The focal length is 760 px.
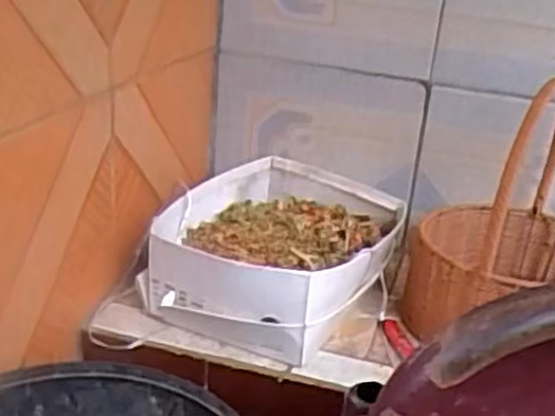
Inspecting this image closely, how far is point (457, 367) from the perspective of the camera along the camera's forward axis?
257 millimetres

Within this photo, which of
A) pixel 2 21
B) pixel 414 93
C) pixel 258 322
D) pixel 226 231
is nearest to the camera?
pixel 2 21

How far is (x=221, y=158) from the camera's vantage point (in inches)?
43.49

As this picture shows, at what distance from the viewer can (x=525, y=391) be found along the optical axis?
11.32 inches

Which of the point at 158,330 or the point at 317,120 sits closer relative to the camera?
the point at 158,330

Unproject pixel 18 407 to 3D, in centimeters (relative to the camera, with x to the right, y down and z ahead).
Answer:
(-22.1, 17.0, 63.9)

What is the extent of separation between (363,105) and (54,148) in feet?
1.439

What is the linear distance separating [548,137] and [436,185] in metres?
0.163

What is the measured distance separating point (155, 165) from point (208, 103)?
12.5 cm

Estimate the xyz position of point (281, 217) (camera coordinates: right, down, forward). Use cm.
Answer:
(0.4, 1.2, 90.8)

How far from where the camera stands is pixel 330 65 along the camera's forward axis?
3.269 ft

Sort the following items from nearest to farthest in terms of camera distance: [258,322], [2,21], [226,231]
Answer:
[2,21], [258,322], [226,231]

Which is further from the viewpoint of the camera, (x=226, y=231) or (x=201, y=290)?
(x=226, y=231)

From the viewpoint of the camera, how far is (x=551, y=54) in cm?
92.2

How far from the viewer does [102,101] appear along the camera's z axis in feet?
2.605

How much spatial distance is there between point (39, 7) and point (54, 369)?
1.022 ft

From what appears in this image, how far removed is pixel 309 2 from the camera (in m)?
1.000

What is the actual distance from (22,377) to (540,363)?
1.569ft

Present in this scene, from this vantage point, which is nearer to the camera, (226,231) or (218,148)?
(226,231)

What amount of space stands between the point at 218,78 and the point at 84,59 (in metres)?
0.315

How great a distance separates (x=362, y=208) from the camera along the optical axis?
99.7 centimetres

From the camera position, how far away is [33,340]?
2.510 feet

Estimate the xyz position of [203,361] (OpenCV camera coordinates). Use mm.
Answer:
(-78, 162, 796)
